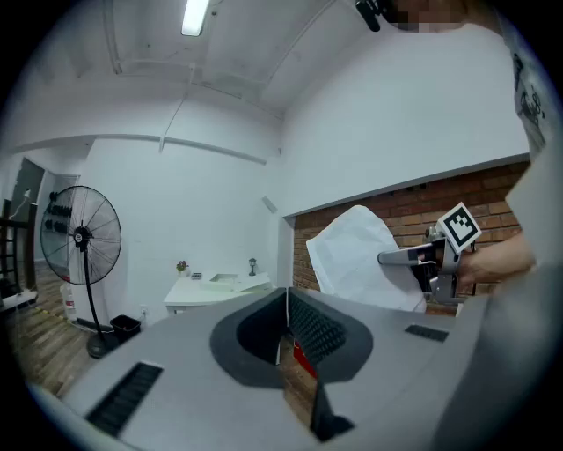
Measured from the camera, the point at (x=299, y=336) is 8 cm away.
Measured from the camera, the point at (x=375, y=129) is 65 cm away.
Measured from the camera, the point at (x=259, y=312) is 7 cm away.
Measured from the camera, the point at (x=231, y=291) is 88 cm away.
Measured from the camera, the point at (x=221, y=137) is 131 cm away.
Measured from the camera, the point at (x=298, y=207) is 128 cm away.
